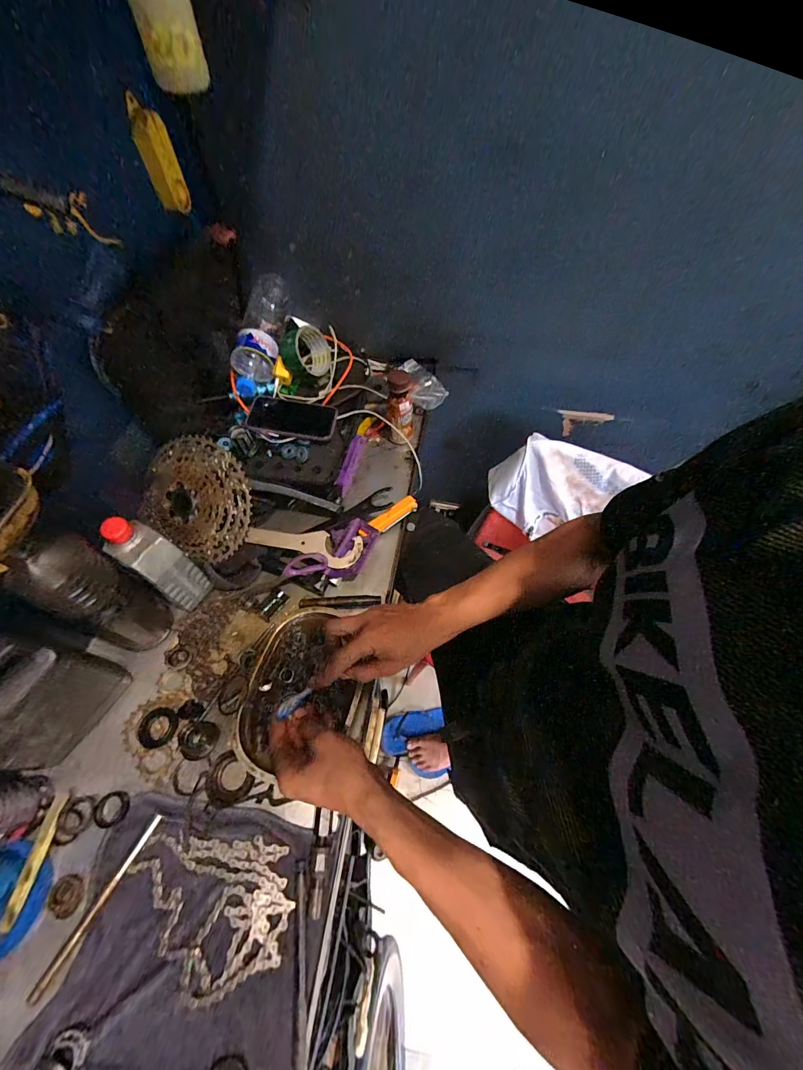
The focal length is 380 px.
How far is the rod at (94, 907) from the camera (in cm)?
41.9
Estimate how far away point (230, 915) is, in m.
0.41
